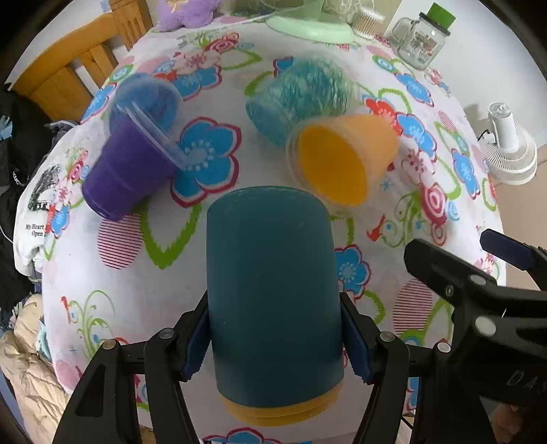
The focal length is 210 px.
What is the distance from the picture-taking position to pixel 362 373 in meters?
0.068

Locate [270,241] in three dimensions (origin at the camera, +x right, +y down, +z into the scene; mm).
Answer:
(-2, 1, 83)

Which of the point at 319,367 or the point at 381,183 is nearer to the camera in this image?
the point at 319,367

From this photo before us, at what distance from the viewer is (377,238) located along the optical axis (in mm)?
177

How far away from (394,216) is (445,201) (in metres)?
0.098

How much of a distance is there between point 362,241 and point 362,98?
19.0 centimetres

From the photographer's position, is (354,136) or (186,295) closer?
(354,136)

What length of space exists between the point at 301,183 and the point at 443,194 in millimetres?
189

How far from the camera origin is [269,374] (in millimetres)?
73

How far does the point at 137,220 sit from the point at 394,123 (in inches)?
12.18

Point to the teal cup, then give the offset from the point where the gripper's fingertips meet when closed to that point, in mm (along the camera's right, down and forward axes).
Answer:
(274, 290), offset (0, -14, -51)

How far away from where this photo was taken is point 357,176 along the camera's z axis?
13.1 cm

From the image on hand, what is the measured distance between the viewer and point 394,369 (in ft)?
0.183

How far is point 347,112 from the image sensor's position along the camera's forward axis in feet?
0.509

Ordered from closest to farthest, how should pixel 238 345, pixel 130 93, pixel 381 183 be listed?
1. pixel 238 345
2. pixel 130 93
3. pixel 381 183

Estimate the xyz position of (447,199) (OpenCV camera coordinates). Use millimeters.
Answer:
(219, -49, 197)

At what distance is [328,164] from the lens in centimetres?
15.8

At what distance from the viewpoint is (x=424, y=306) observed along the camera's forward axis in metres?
0.171
